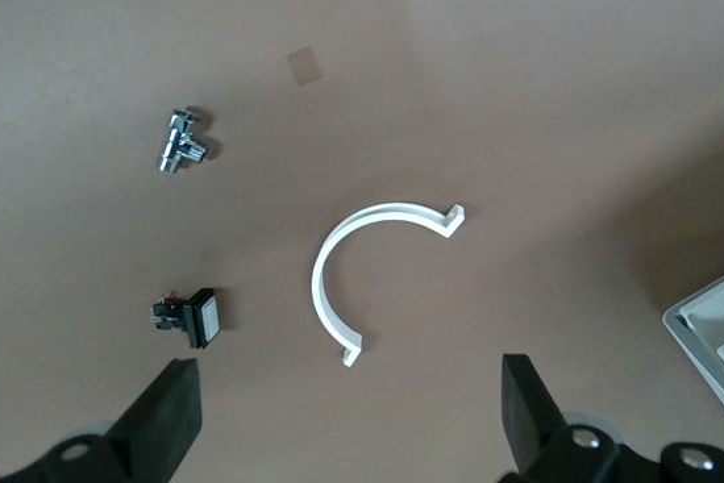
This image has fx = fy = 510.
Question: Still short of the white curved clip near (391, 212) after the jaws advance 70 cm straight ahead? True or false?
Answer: False

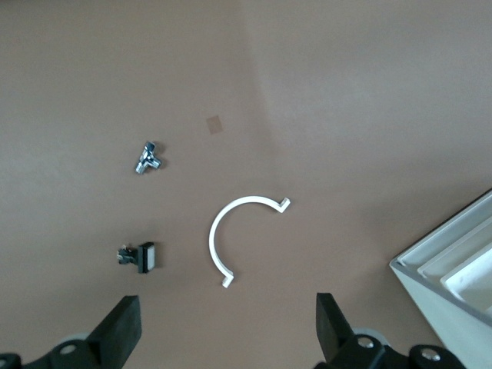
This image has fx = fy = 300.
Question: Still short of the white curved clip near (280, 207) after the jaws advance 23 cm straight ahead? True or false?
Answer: True

